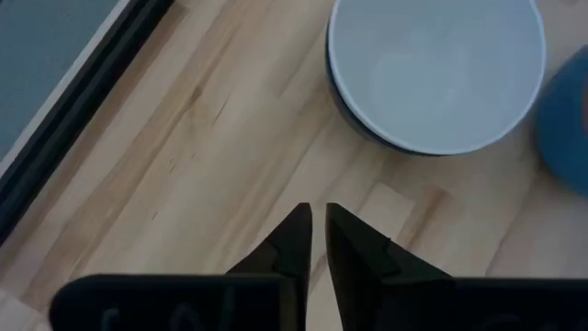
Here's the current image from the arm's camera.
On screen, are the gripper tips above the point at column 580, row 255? Yes.
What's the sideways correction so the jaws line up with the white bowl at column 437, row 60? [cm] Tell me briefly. Should be 10.0 centimeters to the right.
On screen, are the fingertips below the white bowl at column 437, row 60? Yes.
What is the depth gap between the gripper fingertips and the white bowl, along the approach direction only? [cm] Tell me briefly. 14.9 centimeters in the pointing direction.
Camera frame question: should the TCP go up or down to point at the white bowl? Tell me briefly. I'd say up.
